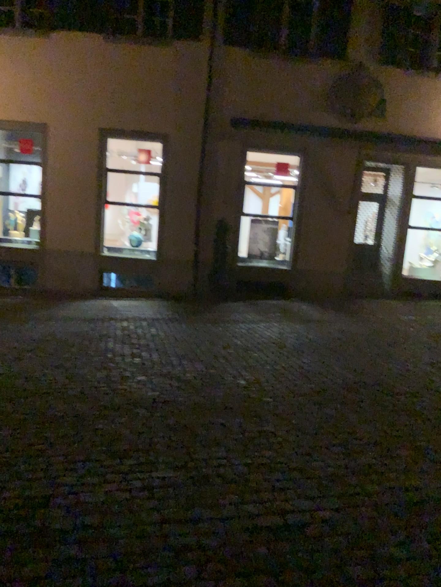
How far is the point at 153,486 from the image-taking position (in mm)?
3109

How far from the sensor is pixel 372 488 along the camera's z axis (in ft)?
10.3

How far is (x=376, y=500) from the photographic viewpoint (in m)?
3.00

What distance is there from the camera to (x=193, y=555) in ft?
8.01

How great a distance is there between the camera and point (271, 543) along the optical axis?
256cm

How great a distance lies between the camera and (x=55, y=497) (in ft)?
9.61

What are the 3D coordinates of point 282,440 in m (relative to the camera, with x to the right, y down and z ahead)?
(0.50, 1.21, 3.89)

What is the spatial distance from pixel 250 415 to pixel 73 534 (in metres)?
2.16

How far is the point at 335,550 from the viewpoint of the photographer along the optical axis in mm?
2502

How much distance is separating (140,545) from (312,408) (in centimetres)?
253

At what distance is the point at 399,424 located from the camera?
431 cm

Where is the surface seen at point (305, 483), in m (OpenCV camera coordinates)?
(0.56, 1.28, 3.19)

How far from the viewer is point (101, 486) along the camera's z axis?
308 cm

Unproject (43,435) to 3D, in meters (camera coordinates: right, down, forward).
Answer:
(-1.38, 1.17, 3.86)
